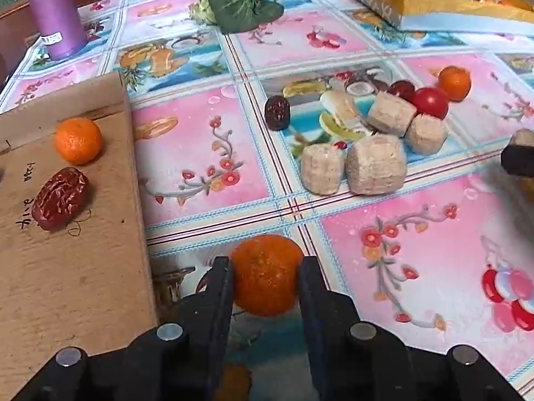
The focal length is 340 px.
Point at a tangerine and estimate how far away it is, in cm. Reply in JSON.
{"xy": [267, 274], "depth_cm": 11.5}
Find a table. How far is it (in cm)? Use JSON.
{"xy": [406, 258], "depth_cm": 16.8}
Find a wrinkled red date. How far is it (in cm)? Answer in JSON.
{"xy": [60, 191], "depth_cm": 18.2}
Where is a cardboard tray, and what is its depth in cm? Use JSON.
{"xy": [10, 302], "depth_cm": 15.2}
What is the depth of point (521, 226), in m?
0.172
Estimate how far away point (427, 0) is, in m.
0.317
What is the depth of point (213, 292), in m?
0.096
